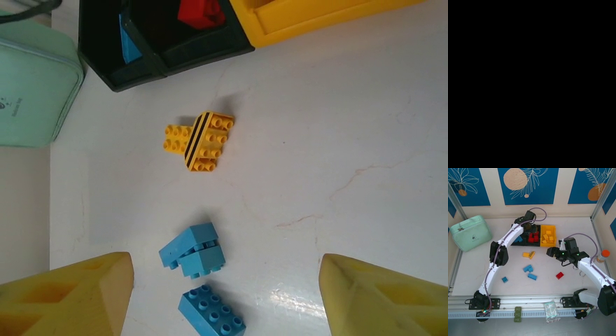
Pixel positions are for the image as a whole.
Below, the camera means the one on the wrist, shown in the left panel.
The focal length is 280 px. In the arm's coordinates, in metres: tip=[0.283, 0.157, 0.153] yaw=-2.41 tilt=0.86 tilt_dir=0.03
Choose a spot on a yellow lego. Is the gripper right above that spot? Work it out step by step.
Yellow lego: pixel (176, 137)
Spot straight below the gripper: (353, 221)
Error right in the image ≈ -0.180 m
Error up in the image ≈ 0.076 m
Image right, in the arm's axes = (cos(yaw), sin(yaw)) = (cos(-2.41), sin(-2.41)) = (-0.744, -0.668)
Image up, in the arm's axes = (-sin(yaw), cos(yaw)) = (0.668, -0.744)
Move = error right × image right + error up × image up = -0.180 × (-0.744, -0.668) + 0.076 × (0.668, -0.744) = (0.185, 0.064) m
New position = tip + move = (0.283, 0.157) + (0.185, 0.064) = (0.468, 0.221) m
Distance to move = √(0.185² + 0.064²) = 0.196 m
Lined up (within 0.02 m)? 0.196 ≥ 0.02, so no
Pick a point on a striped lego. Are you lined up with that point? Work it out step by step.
Striped lego: pixel (204, 143)
Spot straight below the gripper: (353, 221)
Error right in the image ≈ -0.128 m
Error up in the image ≈ 0.064 m
Image right, in the arm's axes = (cos(yaw), sin(yaw)) = (cos(-2.41), sin(-2.41)) = (-0.744, -0.668)
Image up, in the arm's axes = (-sin(yaw), cos(yaw)) = (0.668, -0.744)
Move = error right × image right + error up × image up = -0.128 × (-0.744, -0.668) + 0.064 × (0.668, -0.744) = (0.138, 0.038) m
New position = tip + move = (0.283, 0.157) + (0.138, 0.038) = (0.421, 0.195) m
Distance to move = √(0.138² + 0.038²) = 0.143 m
Lined up (within 0.02 m)? 0.143 ≥ 0.02, so no
